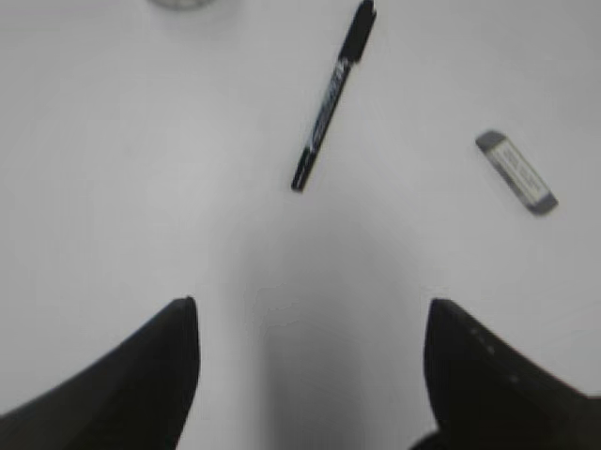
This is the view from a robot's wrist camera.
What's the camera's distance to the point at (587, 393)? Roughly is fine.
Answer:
30cm.
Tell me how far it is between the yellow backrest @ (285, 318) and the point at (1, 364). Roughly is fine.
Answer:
Not in this picture.
